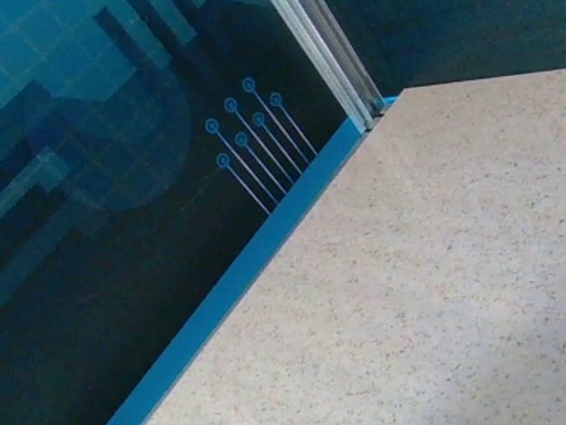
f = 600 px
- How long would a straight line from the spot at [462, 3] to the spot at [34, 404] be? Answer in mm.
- Around 623 millimeters
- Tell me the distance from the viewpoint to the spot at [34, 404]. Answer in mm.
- Around 619 millimeters
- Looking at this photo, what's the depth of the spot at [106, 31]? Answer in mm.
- Around 652 millimeters
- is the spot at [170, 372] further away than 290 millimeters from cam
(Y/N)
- Y
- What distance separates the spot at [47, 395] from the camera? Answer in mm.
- Around 626 millimeters
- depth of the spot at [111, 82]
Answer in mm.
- Around 657 millimeters
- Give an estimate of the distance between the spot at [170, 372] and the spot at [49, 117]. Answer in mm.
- Around 301 millimeters
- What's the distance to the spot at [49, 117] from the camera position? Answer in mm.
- Around 620 millimeters
